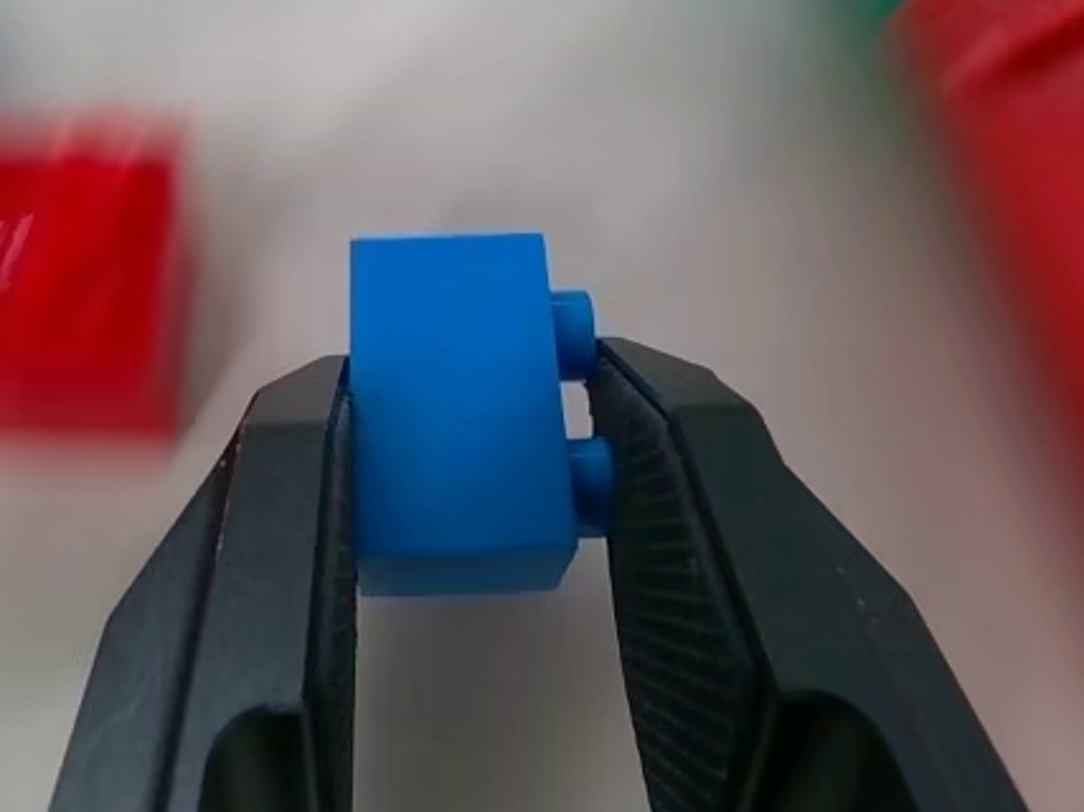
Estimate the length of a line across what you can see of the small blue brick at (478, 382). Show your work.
True size: about 3.5 cm
Endpoints: (474, 235), (486, 595)
Apparent size = sqrt((486 - 474)^2 + (595 - 235)^2) = 360 px
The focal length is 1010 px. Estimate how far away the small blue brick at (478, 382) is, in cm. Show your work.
Distance from the camera = focal length * true size / apparent size = 1010 * 3.5 / 360 = 9.8 cm
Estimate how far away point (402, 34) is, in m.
0.150
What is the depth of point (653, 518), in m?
0.076
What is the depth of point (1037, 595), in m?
0.103
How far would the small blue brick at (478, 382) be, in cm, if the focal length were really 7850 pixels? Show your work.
Distance from the camera = focal length * true size / apparent size = 7850 * 3.5 / 360 = 76.3 cm
